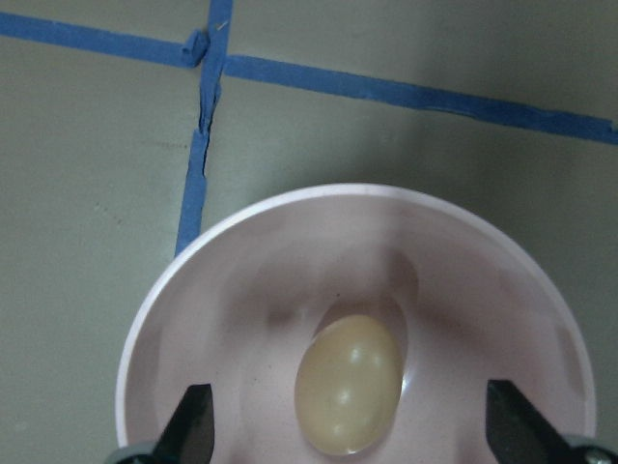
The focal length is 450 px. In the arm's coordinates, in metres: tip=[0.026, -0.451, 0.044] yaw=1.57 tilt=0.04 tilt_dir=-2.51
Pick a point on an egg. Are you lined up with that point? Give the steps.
Egg: pixel (349, 377)
Going straight down, the gripper lands at: (345, 381)
Error right in the image ≈ 0.002 m
Error up in the image ≈ 0.001 m
Image right, in the arm's axes = (cos(yaw), sin(yaw)) = (cos(1.57), sin(1.57)) = (0.001, 1.000)
Image up, in the arm's axes = (-sin(yaw), cos(yaw)) = (-1.000, 0.001)
Move = error right × image right + error up × image up = 0.002 × (0.001, 1.000) + 0.001 × (-1.000, 0.001) = (-0.001, 0.002) m
New position = tip + move = (0.026, -0.451) + (-0.001, 0.002) = (0.025, -0.449) m
Length of the move = √((-0.001)² + 0.002²) = 0.002 m
Lined up (within 0.02 m)? 0.002 < 0.02, so yes
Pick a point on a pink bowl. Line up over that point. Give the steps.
Pink bowl: pixel (230, 318)
Going straight down, the gripper lands at: (345, 381)
Error right in the image ≈ -0.047 m
Error up in the image ≈ 0.021 m
Image right, in the arm's axes = (cos(yaw), sin(yaw)) = (cos(1.57), sin(1.57)) = (0.001, 1.000)
Image up, in the arm's axes = (-sin(yaw), cos(yaw)) = (-1.000, 0.001)
Move = error right × image right + error up × image up = -0.047 × (0.001, 1.000) + 0.021 × (-1.000, 0.001) = (-0.021, -0.047) m
New position = tip + move = (0.026, -0.451) + (-0.021, -0.047) = (0.005, -0.498) m
Length of the move = √((-0.021)² + (-0.047)²) = 0.051 m
Lined up to begin with (within 0.02 m)? 0.051 ≥ 0.02, so no
